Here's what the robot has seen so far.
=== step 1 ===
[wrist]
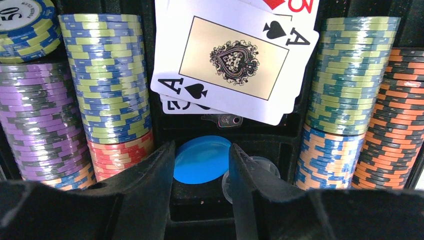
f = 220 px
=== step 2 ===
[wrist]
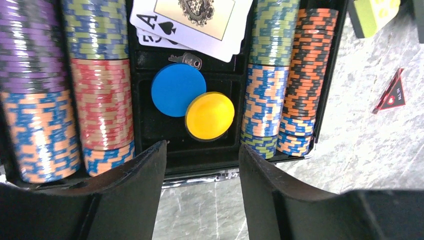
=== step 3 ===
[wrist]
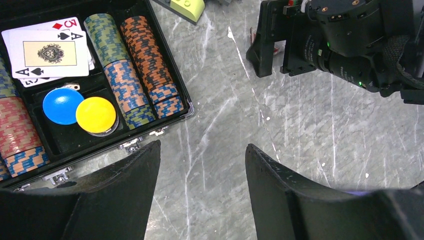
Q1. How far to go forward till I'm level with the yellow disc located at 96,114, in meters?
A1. 0.109

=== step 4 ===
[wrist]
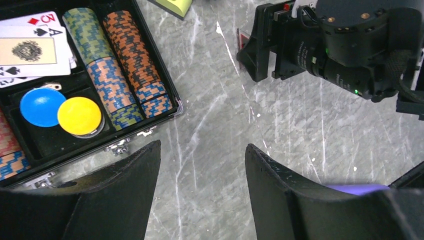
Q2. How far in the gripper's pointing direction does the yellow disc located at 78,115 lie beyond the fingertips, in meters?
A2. 0.098

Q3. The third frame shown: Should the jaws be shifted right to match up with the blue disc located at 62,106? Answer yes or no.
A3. No.

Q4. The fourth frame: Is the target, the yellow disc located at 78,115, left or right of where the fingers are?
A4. left

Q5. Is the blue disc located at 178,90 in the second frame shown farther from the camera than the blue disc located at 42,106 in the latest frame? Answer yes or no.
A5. No.

